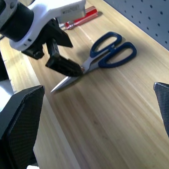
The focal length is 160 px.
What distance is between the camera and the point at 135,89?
0.261 metres

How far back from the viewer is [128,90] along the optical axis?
262 mm

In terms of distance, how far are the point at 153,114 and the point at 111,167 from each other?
0.308ft

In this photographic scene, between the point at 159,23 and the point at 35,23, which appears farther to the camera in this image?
the point at 159,23

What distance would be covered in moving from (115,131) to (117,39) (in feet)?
0.582

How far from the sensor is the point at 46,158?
23.7 cm

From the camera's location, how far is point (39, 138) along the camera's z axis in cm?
25.4

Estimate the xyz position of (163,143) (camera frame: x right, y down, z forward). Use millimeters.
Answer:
(104, 78, 214)

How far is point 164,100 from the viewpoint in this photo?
9.1 centimetres

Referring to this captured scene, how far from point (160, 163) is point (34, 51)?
0.230 meters

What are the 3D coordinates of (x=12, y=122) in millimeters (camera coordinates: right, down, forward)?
(-29, 15, 64)

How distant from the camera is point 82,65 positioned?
0.999ft

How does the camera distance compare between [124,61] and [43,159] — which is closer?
[43,159]

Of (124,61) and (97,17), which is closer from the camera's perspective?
(124,61)

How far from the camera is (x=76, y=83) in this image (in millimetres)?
291

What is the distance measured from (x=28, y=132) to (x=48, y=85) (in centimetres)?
23.1

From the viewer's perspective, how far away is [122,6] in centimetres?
35.5
